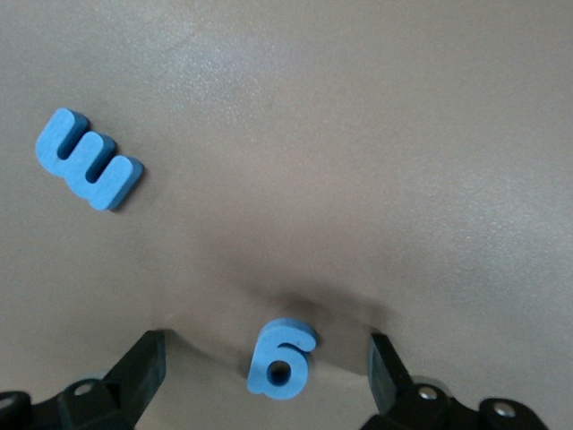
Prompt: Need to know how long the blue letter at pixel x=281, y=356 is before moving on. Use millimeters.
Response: Approx. 34 mm

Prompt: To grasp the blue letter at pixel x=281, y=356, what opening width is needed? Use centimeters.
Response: Approx. 2.2 cm

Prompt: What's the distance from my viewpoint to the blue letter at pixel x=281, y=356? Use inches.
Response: Approx. 5.5 in

